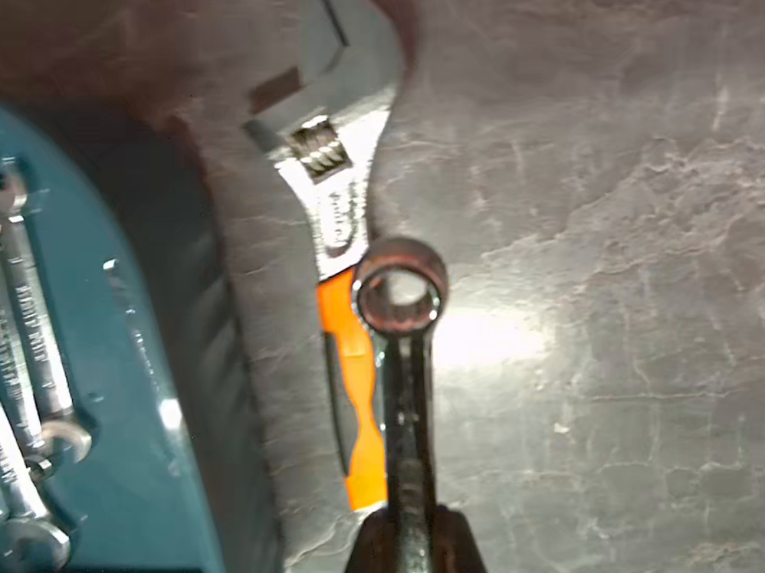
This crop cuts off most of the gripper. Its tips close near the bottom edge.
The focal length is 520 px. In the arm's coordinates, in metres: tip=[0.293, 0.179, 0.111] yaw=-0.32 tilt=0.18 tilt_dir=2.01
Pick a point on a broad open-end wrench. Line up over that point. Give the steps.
Broad open-end wrench: at (314, 131)
Going straight down, the gripper lands at: (413, 547)
Offset right in the picture ~ -0.044 m
Offset up in the picture ~ 0.059 m
Picture right, in the arm's axes = (cos(yaw), sin(yaw)) = (cos(-0.32), sin(-0.32)) = (0.949, -0.315)
Picture up, in the arm's axes = (-sin(yaw), cos(yaw)) = (0.315, 0.949)
Move = offset right * picture right + offset up * picture up = -0.044 * (0.949, -0.315) + 0.059 * (0.315, 0.949) = (-0.023, 0.070) m
New position = tip + move = (0.293, 0.179) + (-0.023, 0.070) = (0.270, 0.249) m
Distance to move = sqrt((-0.023)**2 + 0.070**2) = 0.074 m
Lined up before moving (within 0.02 m)? 0.074 >= 0.02, so no
